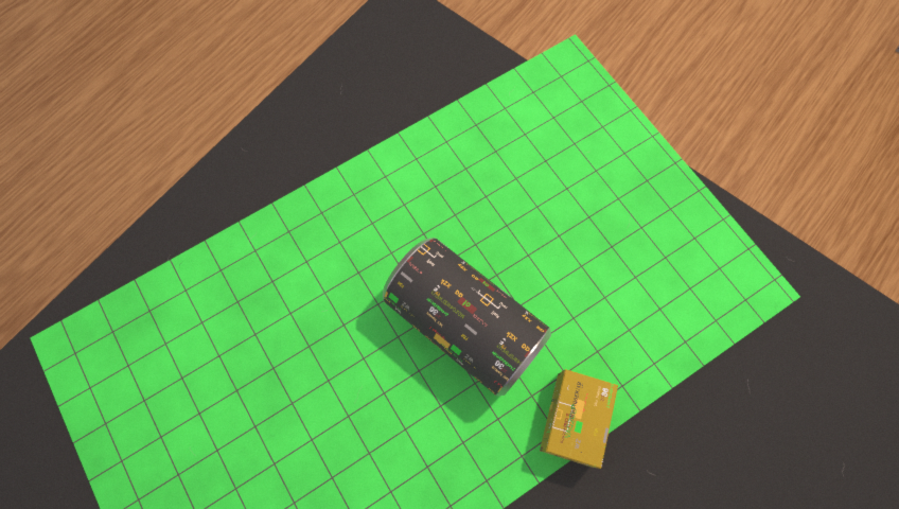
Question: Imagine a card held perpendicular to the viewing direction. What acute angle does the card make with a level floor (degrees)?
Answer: 18 deg

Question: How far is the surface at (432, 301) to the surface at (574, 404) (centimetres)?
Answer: 13 centimetres

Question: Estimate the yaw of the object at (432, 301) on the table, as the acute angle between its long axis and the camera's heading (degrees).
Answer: 50 deg

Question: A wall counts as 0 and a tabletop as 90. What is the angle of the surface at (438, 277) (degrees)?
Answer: 84 deg

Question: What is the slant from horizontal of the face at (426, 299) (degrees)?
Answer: 27 deg

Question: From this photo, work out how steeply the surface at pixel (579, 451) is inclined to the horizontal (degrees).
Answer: 0 deg

